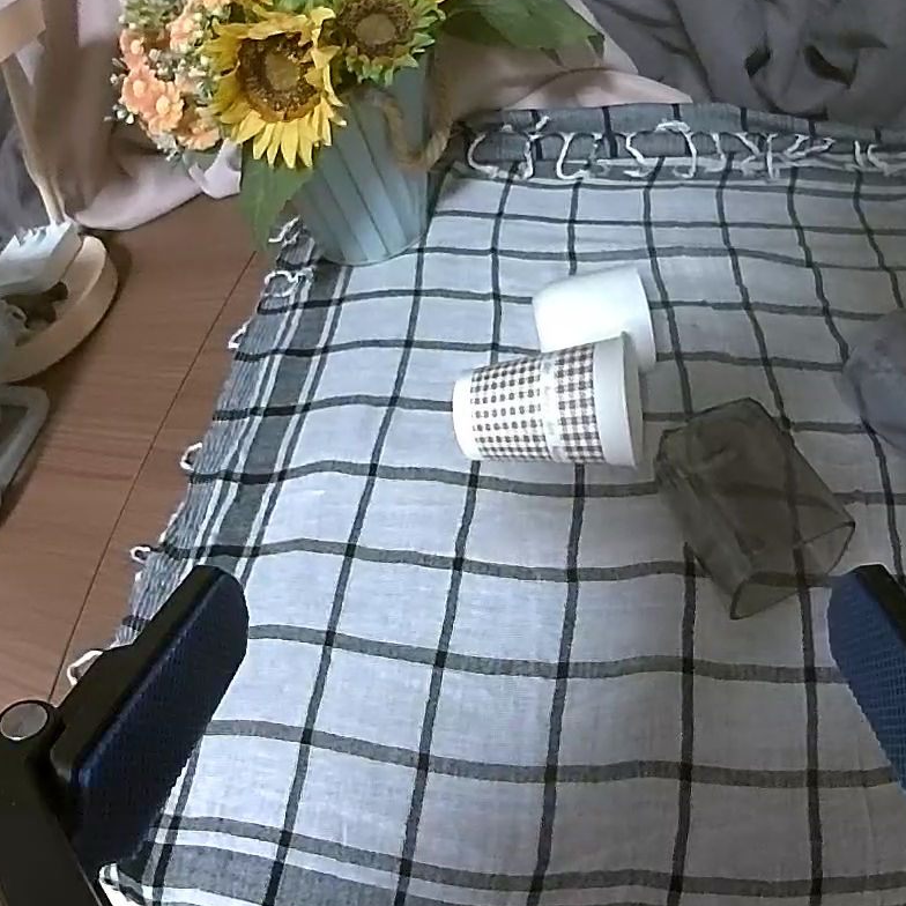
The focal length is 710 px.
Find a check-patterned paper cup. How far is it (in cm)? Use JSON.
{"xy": [555, 406], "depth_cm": 35.3}
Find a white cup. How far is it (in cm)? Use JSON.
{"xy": [606, 302], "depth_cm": 39.8}
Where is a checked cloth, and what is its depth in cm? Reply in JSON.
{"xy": [497, 745], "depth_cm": 29.0}
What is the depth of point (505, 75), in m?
0.581
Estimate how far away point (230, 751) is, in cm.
28.8
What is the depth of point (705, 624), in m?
0.323
